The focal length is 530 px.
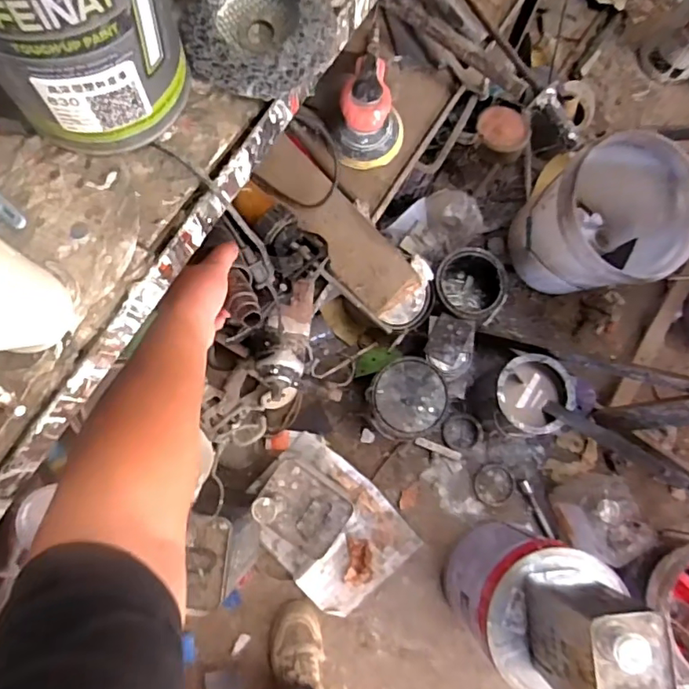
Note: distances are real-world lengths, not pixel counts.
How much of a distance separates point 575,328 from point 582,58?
70.9 centimetres

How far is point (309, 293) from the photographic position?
72.6 centimetres

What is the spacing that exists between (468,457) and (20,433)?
1099 mm

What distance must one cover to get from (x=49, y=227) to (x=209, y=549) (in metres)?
0.768

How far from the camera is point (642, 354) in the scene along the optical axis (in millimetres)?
1312

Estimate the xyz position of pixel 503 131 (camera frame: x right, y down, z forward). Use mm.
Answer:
(381, -509, 1286)

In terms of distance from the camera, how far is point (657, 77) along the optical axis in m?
1.424

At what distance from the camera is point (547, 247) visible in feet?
3.680

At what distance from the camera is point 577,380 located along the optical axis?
4.186 ft

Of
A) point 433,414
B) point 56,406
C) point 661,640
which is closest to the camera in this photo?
point 56,406

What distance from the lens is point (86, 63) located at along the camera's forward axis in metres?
0.255

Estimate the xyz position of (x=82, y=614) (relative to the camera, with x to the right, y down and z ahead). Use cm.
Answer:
(-13.2, 13.6, 26.8)

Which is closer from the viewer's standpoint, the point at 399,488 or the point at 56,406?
the point at 56,406

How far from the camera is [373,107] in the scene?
746 mm

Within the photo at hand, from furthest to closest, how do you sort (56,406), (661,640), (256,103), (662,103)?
(662,103) > (661,640) > (256,103) > (56,406)

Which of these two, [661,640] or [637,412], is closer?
[661,640]

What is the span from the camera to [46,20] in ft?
0.749

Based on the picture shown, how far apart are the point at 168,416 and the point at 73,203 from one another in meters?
0.163

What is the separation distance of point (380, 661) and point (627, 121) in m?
1.479

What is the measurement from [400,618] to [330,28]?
121.6cm

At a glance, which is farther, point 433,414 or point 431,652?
point 431,652

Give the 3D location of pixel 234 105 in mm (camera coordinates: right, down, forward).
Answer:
(-67, -146, 334)

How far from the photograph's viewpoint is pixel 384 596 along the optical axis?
120.9 centimetres
